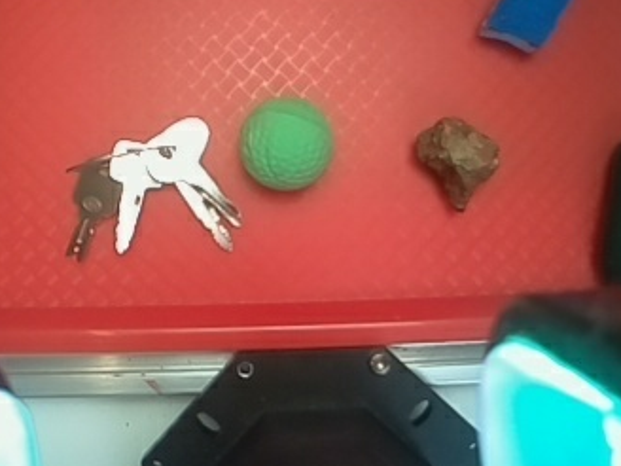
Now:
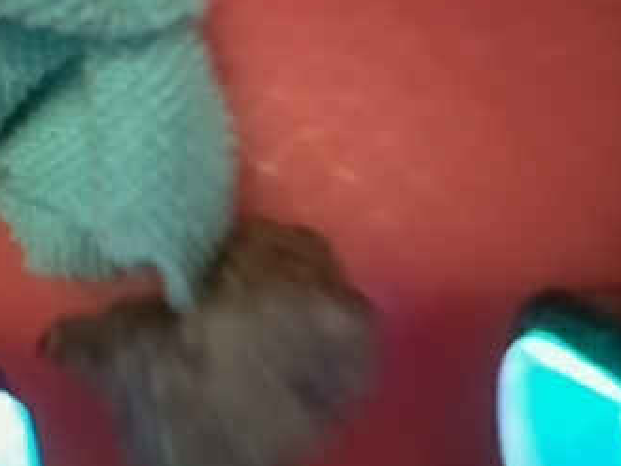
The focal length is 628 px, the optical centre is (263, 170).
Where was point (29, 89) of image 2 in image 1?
out of view
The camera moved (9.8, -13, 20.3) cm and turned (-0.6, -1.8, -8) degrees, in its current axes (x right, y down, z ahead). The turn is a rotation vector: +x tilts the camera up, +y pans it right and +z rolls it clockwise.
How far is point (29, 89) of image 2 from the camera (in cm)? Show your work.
Same point in image 1: out of view, so can't triangulate
Depth by eye ≈ 8.2 cm
